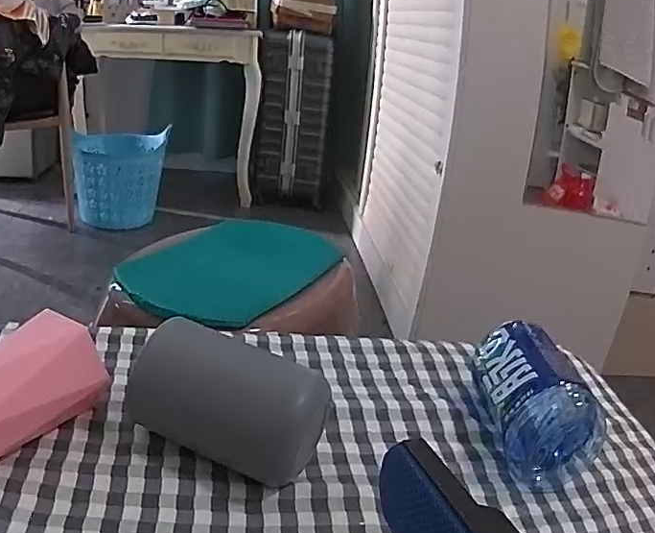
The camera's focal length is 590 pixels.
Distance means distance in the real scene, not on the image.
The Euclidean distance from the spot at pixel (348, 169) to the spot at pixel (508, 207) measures 121 centimeters.
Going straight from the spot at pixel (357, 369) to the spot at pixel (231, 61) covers 197 centimeters.
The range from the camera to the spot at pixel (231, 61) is 219 centimeters.
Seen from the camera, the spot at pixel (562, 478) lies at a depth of 37 centimeters.
